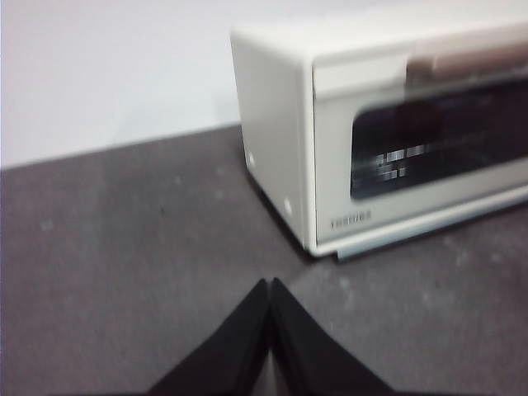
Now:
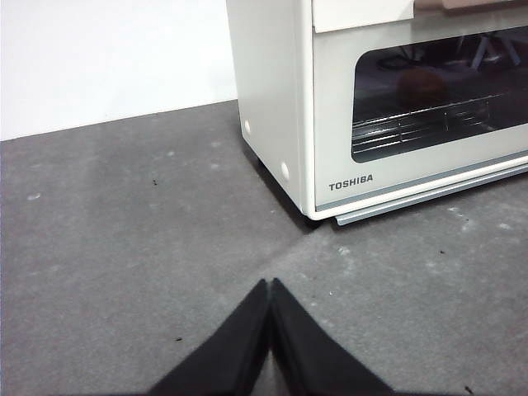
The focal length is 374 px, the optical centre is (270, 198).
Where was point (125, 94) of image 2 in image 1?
[133, 120]
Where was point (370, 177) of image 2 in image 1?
[369, 214]
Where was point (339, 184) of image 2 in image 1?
[339, 221]
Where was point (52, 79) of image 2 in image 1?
[62, 107]
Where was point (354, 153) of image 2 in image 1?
[353, 193]
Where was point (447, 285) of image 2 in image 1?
[441, 319]
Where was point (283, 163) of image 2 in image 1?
[286, 200]
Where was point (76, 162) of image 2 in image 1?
[86, 189]
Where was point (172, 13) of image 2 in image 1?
[179, 44]
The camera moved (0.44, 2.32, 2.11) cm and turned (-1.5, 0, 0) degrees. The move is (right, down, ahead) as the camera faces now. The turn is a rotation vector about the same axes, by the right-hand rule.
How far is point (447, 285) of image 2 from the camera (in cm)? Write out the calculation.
In image 1: (441, 319)
Lens distortion: small
Without the rotation = (441, 319) rotated by (1.5, 0, 0) degrees = (440, 308)
Parallax in y = 308 - 285 = 23 px
Pixels from centre = 308 - 198 = 110 px
Depth = (focal length * move down - pixels from centre * move ahead) / parallax = (374 * 2.32 - 110 * 2.11) / 23 = (867.68 - 232.1) / 23 = 635.58 / 23 = 27.6 cm
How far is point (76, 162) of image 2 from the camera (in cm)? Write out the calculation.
In image 1: (86, 189)
Lens distortion: small
Without the rotation = (86, 189) rotated by (1.5, 0, 0) degrees = (86, 179)
Parallax in y = 179 - 162 = 17 px
Pixels from centre = 179 - 198 = -19 px
Depth = (focal length * move down - pixels from centre * move ahead) / parallax = (374 * 2.32 - (-19) * 2.11) / 17 = (867.68 - (-40.09)) / 17 = 907.77 / 17 = 53.4 cm
